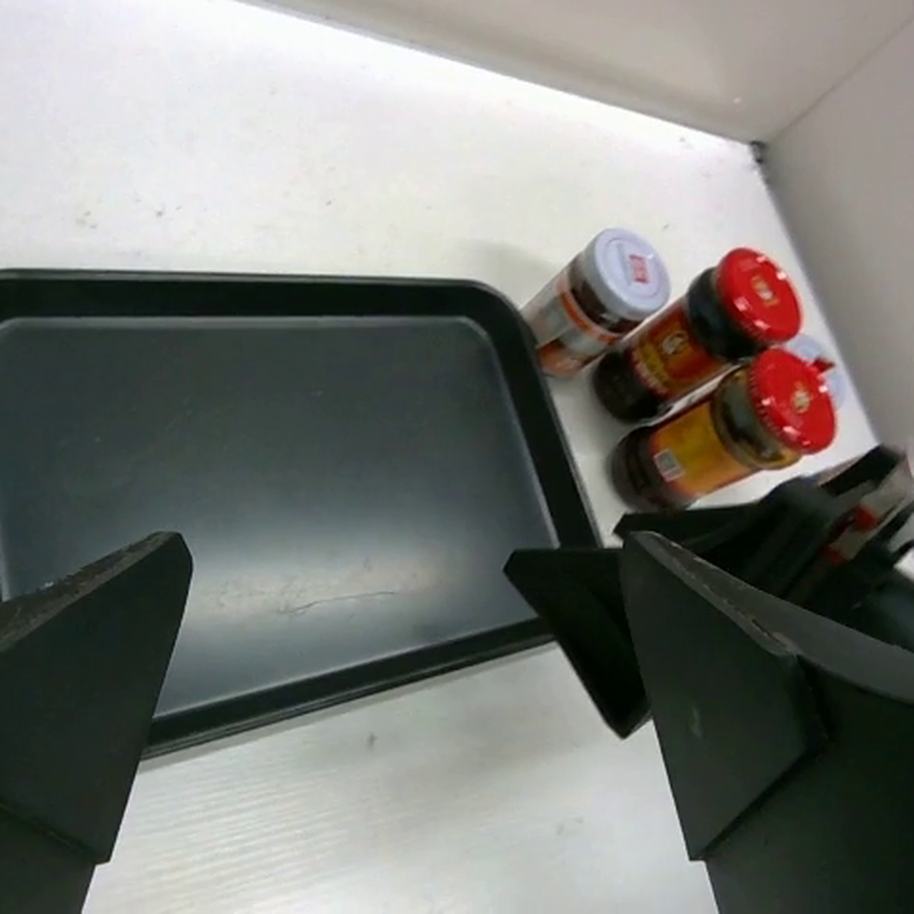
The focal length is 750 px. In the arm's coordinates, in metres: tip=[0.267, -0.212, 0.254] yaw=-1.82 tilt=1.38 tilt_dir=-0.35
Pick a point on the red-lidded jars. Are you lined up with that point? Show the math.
Red-lidded jars: pixel (726, 315)
Spot straight below the gripper: (176, 713)
Error right in the picture ≈ 0.263 m
Error up in the picture ≈ 0.230 m
Picture right, in the arm's axes = (cos(yaw), sin(yaw)) = (cos(-1.82), sin(-1.82)) = (-0.247, -0.969)
Picture up, in the arm's axes = (-sin(yaw), cos(yaw)) = (0.969, -0.247)
Move = error right · picture right + error up · picture up = 0.263 · (-0.247, -0.969) + 0.230 · (0.969, -0.247) = (0.158, -0.312) m
New position = tip + move = (0.267, -0.212) + (0.158, -0.312) = (0.425, -0.524) m
Length of the move = √(0.158² + (-0.312)²) = 0.350 m
Lined up (within 0.02 m)? 0.350 ≥ 0.02, so no
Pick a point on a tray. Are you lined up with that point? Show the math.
Tray: pixel (269, 457)
Spot straight below the gripper: (176, 713)
Error right in the picture ≈ 0.030 m
Error up in the picture ≈ 0.139 m
Picture right, in the arm's axes = (cos(yaw), sin(yaw)) = (cos(-1.82), sin(-1.82)) = (-0.247, -0.969)
Picture up, in the arm's axes = (-sin(yaw), cos(yaw)) = (0.969, -0.247)
Move = error right · picture right + error up · picture up = 0.030 · (-0.247, -0.969) + 0.139 · (0.969, -0.247) = (0.127, -0.063) m
New position = tip + move = (0.267, -0.212) + (0.127, -0.063) = (0.394, -0.275) m
Length of the move = √(0.127² + (-0.063)²) = 0.142 m
Lined up (within 0.02 m)? 0.142 ≥ 0.02, so no
